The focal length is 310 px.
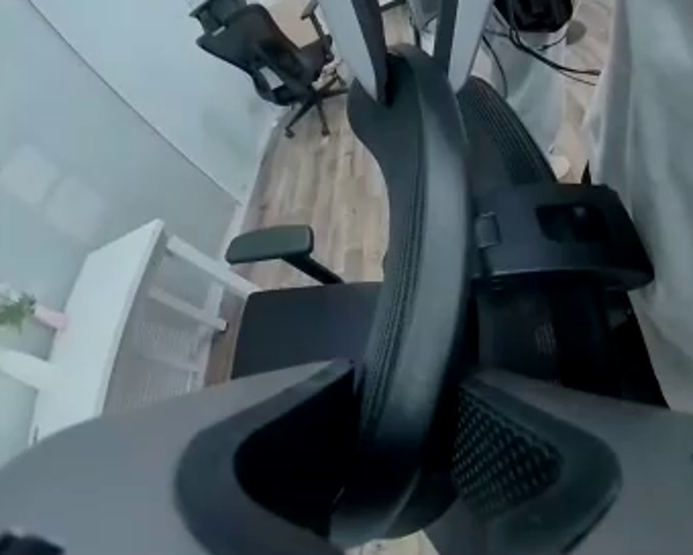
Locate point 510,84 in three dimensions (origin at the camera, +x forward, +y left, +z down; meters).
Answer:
(0.664, -0.449, -0.529)

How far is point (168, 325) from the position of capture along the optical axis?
1458 mm

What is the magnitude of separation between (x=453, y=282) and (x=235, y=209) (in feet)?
6.631

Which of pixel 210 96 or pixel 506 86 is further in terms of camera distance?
pixel 210 96

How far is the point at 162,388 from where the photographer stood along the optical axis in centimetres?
137.8

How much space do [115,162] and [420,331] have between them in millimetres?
1690

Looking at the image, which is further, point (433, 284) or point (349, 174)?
point (349, 174)

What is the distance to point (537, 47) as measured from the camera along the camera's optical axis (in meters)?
0.578

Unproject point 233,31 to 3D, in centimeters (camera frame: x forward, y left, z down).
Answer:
(125.5, 63.6, -123.1)

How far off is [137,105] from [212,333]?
4.192 feet

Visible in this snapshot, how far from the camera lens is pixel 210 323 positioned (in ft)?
5.100

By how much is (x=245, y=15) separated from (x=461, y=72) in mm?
1637

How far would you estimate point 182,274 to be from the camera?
1517mm

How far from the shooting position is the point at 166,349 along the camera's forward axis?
1441mm

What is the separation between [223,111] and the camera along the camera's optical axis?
6.194ft

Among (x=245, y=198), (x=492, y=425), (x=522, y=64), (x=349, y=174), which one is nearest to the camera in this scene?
(x=492, y=425)

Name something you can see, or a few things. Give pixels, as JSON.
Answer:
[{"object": "backrest", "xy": [427, 211]}]

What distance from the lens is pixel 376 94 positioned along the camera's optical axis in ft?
0.501
